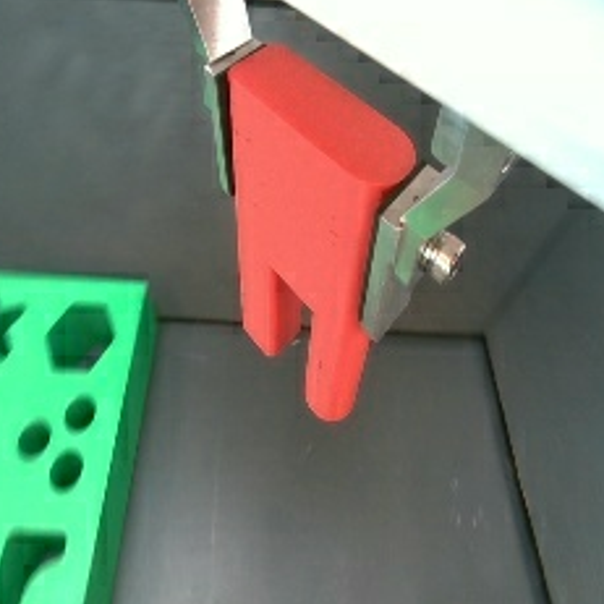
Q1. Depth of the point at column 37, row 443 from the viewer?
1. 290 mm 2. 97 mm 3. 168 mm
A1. 1

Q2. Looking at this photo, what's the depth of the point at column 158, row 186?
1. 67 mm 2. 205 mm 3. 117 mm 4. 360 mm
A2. 4

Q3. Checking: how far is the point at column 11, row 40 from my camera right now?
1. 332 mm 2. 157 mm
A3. 1

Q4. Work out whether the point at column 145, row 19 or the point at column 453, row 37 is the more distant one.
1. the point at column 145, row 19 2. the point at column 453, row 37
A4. 1

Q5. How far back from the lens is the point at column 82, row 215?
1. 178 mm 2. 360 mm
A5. 2

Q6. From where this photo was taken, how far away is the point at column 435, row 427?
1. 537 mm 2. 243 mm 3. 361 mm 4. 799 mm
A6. 3

